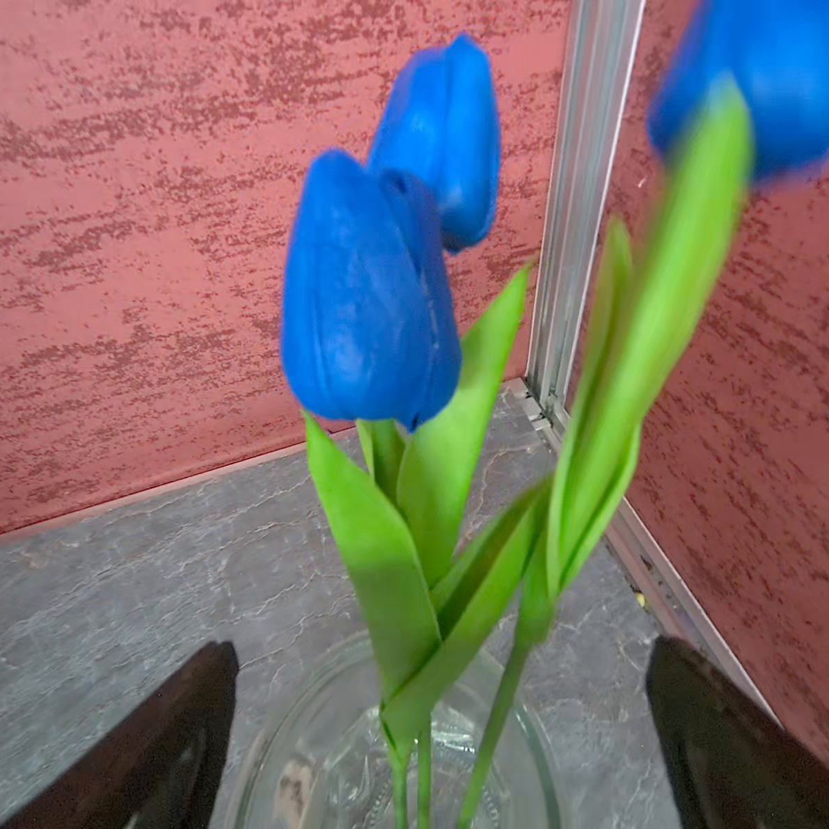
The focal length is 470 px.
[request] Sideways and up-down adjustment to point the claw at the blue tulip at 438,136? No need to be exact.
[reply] Left by 0 inches, up by 4 inches.
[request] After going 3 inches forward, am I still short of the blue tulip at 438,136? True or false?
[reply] False.
